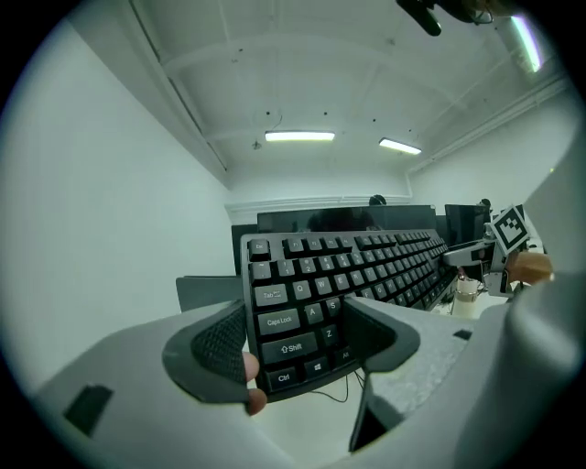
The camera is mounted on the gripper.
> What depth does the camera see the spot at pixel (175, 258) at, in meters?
About 1.27 meters from the camera.
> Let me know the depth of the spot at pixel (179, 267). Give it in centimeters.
About 130 centimeters from the camera.
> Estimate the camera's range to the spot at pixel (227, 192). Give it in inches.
Looks like 123 inches.
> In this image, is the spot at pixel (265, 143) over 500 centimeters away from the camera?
no
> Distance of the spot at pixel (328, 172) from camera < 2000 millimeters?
no
